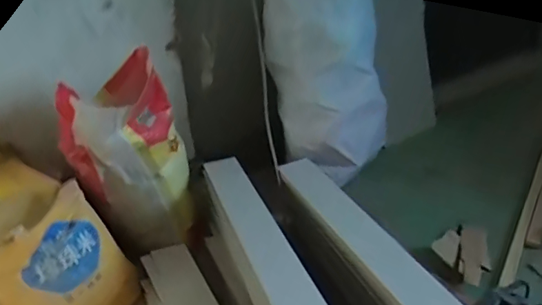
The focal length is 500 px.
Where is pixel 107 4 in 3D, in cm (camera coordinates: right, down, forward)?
(-42.9, -38.8, 130.2)

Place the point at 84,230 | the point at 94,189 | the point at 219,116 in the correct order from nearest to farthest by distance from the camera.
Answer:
the point at 84,230
the point at 94,189
the point at 219,116

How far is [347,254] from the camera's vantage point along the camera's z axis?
112.8 cm

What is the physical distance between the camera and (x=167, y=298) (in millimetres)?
1249

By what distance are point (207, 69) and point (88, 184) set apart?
49.5 cm

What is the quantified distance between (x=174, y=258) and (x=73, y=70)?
58.4 cm

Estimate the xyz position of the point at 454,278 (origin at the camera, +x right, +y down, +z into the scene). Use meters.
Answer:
(0.451, 0.309, 1.218)

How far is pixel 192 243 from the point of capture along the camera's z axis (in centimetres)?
137.7

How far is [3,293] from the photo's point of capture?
3.628 feet

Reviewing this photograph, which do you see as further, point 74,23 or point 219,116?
point 219,116

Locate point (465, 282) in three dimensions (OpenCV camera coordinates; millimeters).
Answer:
(472, 316, 1209)

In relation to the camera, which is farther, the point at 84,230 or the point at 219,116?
the point at 219,116

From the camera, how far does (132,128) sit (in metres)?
1.230

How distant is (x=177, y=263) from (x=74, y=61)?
612mm

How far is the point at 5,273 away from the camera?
3.568 ft

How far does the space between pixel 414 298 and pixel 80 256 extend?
2.946ft

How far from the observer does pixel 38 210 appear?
1.190 metres

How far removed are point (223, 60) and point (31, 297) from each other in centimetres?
75.7

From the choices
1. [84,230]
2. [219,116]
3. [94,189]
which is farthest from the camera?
[219,116]

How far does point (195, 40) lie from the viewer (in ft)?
4.926

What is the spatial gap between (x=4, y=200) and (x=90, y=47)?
452 mm

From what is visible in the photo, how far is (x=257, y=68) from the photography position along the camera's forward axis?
1.253 metres
